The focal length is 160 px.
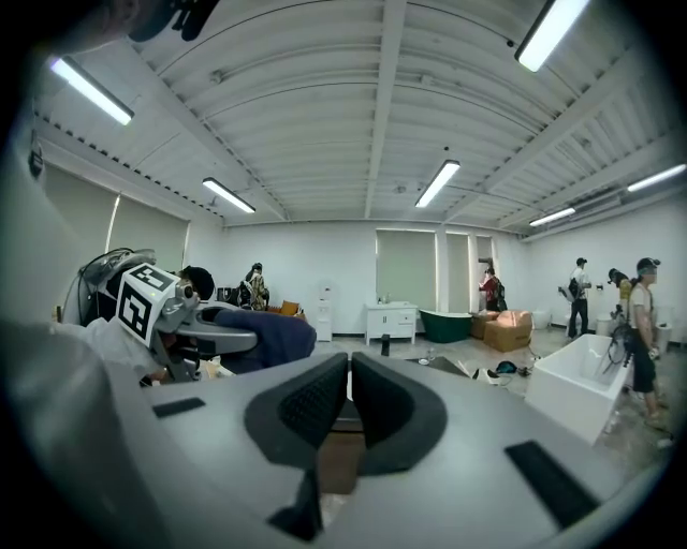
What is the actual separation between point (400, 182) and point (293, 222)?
2.61m

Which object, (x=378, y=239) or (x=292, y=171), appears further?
(x=378, y=239)

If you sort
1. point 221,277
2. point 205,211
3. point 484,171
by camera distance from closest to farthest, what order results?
point 484,171
point 205,211
point 221,277

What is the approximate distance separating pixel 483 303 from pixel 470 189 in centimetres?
291.1

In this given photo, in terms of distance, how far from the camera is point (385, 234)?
3696mm

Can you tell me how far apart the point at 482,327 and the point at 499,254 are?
2.19 m

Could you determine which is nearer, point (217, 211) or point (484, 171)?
point (484, 171)

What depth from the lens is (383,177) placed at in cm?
225.0

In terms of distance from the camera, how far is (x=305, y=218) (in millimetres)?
3498

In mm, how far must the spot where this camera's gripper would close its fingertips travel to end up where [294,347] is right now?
127

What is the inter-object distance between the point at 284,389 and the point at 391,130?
6.953ft

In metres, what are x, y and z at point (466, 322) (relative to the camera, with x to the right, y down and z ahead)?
(2.441, 1.025, 2.943)

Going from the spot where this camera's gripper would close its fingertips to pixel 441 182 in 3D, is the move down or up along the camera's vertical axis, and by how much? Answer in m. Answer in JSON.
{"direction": "up", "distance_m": 1.239}

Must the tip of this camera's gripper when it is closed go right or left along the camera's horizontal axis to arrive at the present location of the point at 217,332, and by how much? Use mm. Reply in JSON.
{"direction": "left", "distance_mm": 158}

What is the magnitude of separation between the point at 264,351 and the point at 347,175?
2.60 meters

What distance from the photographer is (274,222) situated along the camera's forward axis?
3.55 metres

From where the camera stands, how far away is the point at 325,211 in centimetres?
349.2

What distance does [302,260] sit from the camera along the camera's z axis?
3588 mm

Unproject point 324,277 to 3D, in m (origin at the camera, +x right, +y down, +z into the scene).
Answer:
(-0.589, 0.071, 3.564)

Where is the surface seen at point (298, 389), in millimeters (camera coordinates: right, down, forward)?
(-27, 60, 71)

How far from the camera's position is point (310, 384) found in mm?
76

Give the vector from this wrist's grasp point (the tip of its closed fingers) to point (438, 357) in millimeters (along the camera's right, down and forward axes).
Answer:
(565, 483, 790)

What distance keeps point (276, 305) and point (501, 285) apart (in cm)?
537.7

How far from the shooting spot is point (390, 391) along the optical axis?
2.96 inches

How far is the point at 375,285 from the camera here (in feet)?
11.70

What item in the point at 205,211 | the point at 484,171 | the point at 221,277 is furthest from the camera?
the point at 221,277
